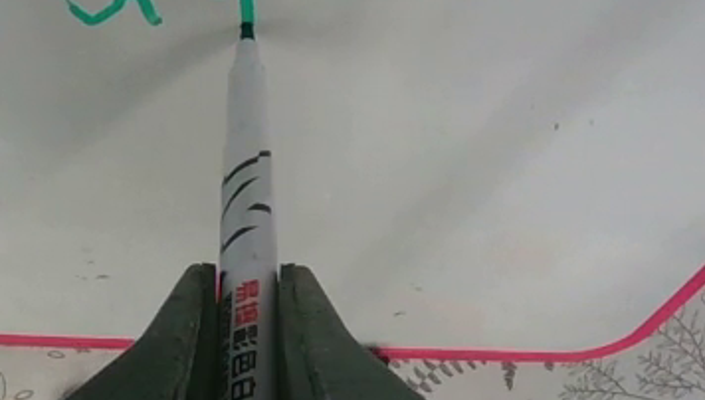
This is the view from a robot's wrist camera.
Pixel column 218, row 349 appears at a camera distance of 4.6 inches.
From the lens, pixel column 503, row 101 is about 8.4 inches away.
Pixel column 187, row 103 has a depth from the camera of 7.9 inches.
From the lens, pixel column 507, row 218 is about 10.1 inches away.
